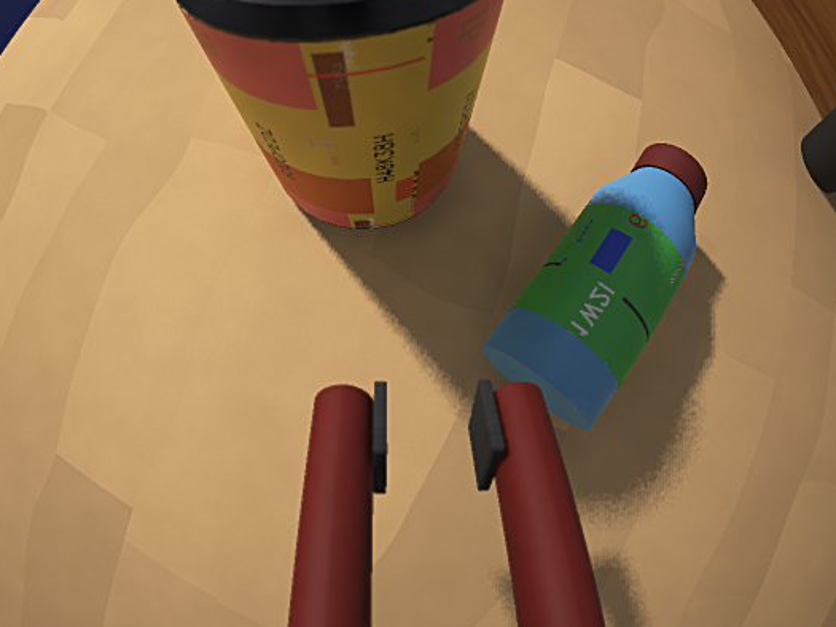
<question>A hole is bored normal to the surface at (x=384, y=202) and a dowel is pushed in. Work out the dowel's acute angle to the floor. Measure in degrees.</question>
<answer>0</answer>
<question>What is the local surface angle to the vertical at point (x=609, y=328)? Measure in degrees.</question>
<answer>86</answer>
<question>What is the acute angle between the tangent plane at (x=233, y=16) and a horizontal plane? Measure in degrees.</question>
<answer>45</answer>
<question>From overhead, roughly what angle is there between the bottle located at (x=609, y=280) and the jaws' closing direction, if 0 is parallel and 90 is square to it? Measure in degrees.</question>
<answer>50</answer>
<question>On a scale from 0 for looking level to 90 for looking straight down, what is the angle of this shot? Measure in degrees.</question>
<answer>82</answer>
